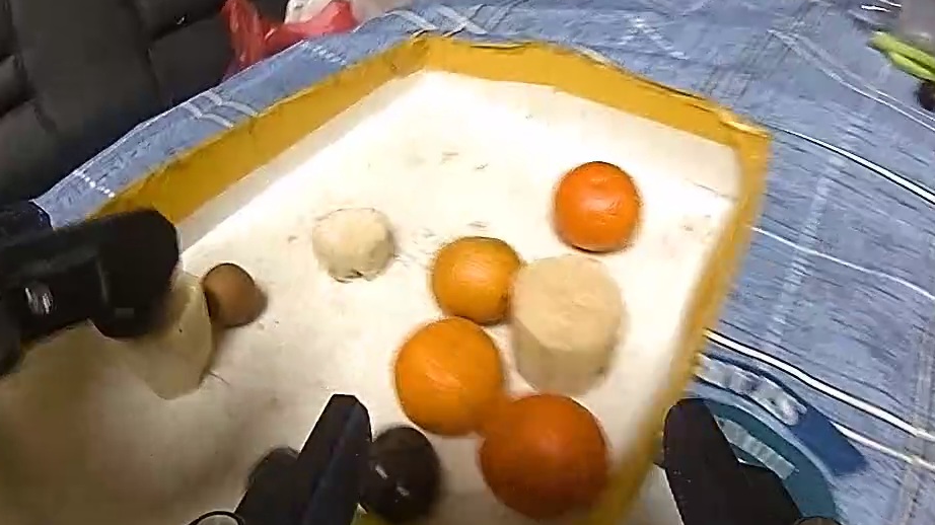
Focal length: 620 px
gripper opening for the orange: 33 mm.
